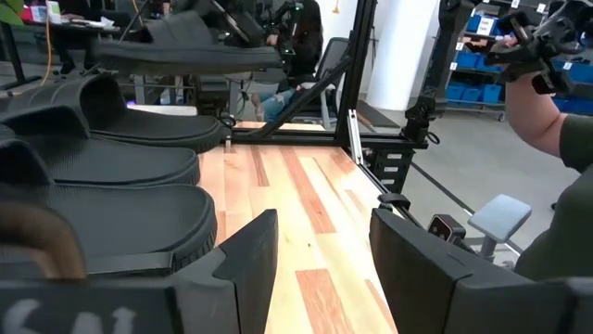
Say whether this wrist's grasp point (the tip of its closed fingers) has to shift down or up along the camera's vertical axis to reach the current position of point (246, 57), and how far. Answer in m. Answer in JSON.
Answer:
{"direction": "up", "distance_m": 0.181}

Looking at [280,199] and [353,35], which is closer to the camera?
[280,199]

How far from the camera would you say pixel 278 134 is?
0.832 m

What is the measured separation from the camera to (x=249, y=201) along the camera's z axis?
0.545 metres

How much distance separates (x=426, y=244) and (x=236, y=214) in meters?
0.454

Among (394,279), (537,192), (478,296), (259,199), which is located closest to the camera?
(478,296)

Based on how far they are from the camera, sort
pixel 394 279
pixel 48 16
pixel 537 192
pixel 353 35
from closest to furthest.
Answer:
pixel 394 279 < pixel 353 35 < pixel 537 192 < pixel 48 16

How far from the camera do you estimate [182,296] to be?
3.6 cm

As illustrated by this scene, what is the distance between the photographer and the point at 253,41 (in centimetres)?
43.6

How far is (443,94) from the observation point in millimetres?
807

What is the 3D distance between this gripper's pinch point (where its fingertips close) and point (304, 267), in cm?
32.6

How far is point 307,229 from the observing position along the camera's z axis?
0.491 meters

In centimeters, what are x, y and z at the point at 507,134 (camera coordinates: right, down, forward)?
(332.7, -55.9, 473.0)

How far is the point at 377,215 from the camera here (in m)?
0.098

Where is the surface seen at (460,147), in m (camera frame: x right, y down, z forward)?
(2.151, -0.305, 3.945)

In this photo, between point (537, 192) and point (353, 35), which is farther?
point (537, 192)

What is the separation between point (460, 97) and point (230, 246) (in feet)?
19.177

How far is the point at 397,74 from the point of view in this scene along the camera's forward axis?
484.4 centimetres

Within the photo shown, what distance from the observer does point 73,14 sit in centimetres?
347.4

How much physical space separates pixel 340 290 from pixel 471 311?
356mm

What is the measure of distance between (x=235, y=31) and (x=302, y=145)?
428mm

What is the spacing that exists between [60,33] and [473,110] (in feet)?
20.394

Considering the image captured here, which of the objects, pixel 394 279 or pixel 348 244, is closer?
pixel 394 279

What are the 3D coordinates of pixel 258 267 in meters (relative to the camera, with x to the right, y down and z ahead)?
(-0.010, 0.024, 0.073)

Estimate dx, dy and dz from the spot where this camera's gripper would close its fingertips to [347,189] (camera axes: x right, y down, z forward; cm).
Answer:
(9.4, 2.2, 52.0)

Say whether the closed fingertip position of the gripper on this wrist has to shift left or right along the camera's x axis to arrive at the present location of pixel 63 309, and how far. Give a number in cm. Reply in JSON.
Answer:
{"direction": "left", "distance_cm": 3.8}

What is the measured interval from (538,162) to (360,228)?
14.381 feet
